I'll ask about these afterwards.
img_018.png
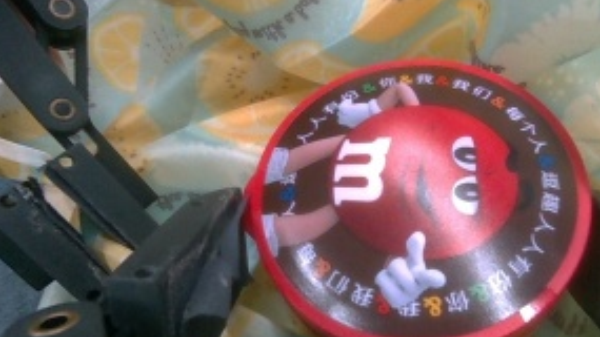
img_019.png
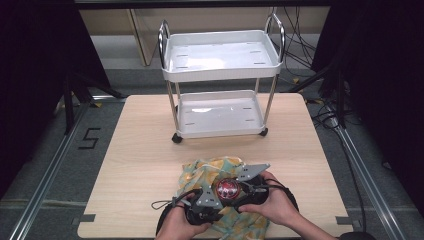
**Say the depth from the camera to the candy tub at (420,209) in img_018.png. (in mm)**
~74 mm

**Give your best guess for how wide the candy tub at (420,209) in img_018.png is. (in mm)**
~55 mm

